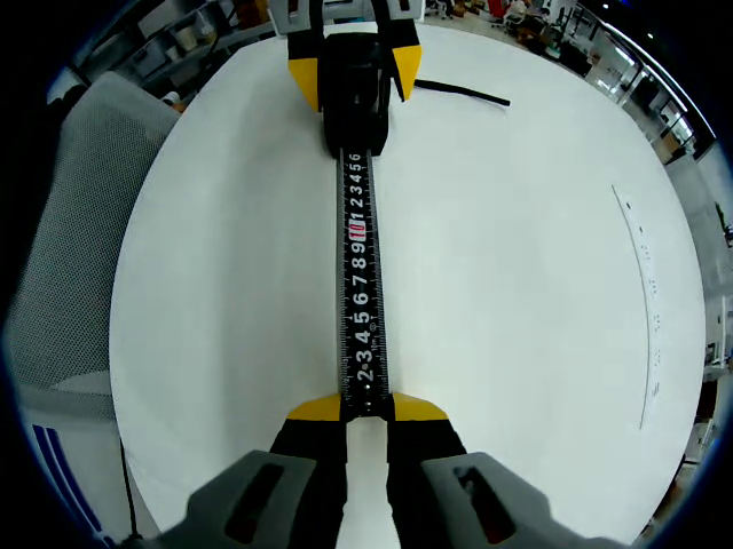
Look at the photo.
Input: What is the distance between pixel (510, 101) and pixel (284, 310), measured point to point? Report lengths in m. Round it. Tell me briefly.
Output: The segment joining pixel (510, 101) and pixel (284, 310) has a length of 0.33 m.
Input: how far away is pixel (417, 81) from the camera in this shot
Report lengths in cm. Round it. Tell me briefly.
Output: The camera sees pixel (417, 81) at a depth of 19 cm.
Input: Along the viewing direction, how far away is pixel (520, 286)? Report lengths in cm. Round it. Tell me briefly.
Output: Relative to the camera, pixel (520, 286) sits at a depth of 14 cm.
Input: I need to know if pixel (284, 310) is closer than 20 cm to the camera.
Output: yes
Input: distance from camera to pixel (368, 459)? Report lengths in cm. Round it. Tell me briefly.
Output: The range from the camera to pixel (368, 459) is 12 cm.
